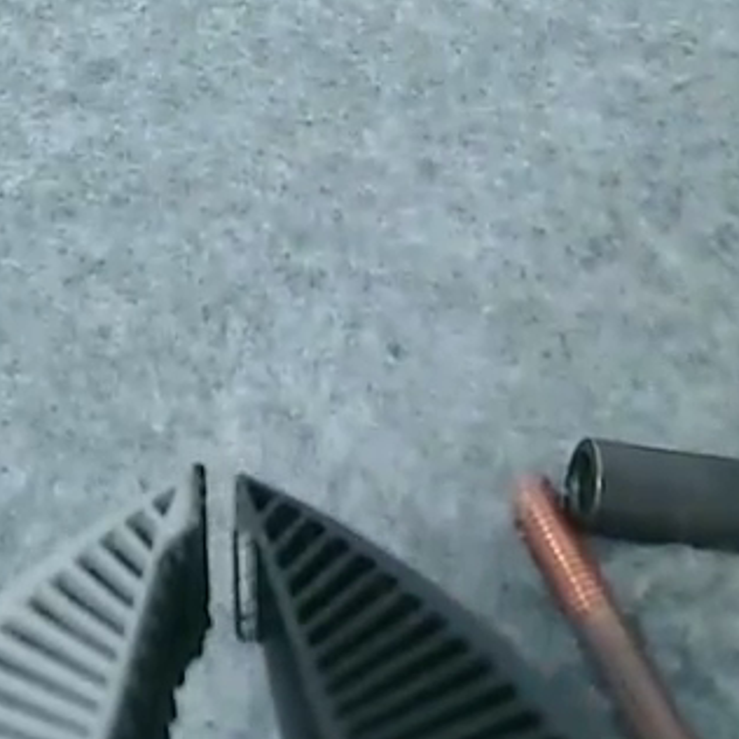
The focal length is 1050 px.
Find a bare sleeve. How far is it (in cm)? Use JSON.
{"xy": [672, 496], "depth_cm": 19.1}
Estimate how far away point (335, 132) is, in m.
0.24
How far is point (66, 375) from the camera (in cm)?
20.2
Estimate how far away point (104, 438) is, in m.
0.20
